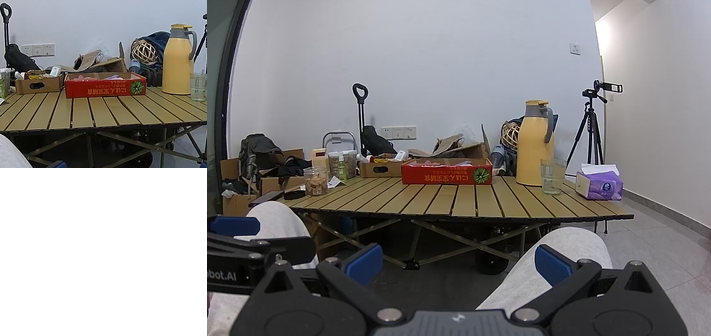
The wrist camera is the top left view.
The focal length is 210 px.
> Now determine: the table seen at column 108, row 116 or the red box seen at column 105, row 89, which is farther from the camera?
the red box
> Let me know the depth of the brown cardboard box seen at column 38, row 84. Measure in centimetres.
about 92.8 centimetres
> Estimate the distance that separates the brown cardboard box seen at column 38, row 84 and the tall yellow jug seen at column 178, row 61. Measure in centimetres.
about 62.2 centimetres
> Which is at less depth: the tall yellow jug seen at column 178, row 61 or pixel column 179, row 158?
the tall yellow jug seen at column 178, row 61
